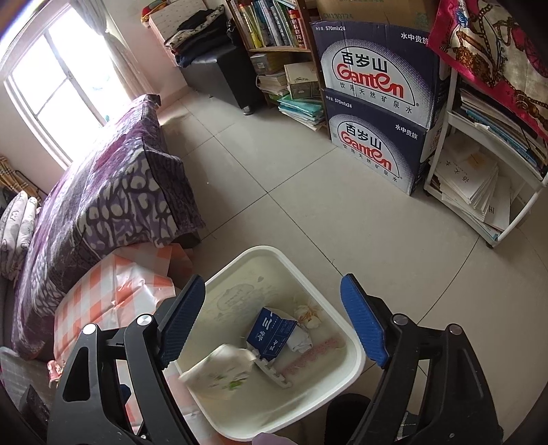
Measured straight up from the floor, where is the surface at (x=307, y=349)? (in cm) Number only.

3.1

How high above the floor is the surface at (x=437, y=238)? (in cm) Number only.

0.0

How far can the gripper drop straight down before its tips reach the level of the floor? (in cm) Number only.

39.6

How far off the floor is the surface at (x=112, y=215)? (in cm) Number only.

30.8

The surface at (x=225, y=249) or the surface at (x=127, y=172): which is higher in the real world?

surface at (x=127, y=172)

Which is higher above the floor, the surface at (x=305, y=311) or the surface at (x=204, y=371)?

surface at (x=204, y=371)

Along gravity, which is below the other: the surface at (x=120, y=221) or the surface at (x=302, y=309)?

surface at (x=302, y=309)

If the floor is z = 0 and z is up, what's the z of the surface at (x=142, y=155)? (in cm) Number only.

34.5

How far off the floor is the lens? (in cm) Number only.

52.0

